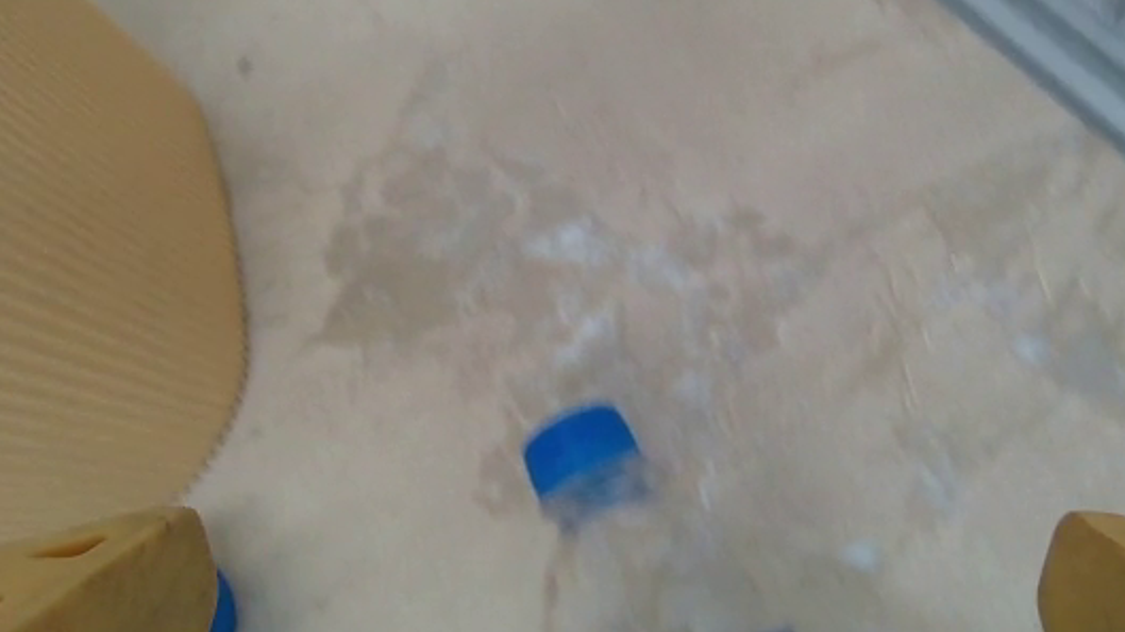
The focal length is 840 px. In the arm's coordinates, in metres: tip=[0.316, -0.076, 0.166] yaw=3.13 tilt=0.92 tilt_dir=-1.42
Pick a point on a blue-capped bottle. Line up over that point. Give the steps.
Blue-capped bottle: at (658, 613)
Spot straight below the gripper: (748, 600)
Offset right in the image ≈ -0.025 m
Offset up in the image ≈ -0.003 m
Image right, in the arm's axes = (cos(yaw), sin(yaw)) = (cos(3.13), sin(3.13)) = (-1.000, 0.012)
Image up, in the arm's axes = (-sin(yaw), cos(yaw)) = (-0.012, -1.000)
Move = offset right * image right + offset up * image up = -0.025 * (-1.000, 0.012) + (-0.003) * (-0.012, -1.000) = (0.025, 0.003) m
New position = tip + move = (0.316, -0.076) + (0.025, 0.003) = (0.341, -0.073) m
Distance to move = sqrt(0.025^2 + 0.003^2) = 0.025 m
Already lined up (within 0.02 m)? 0.025 >= 0.02, so no
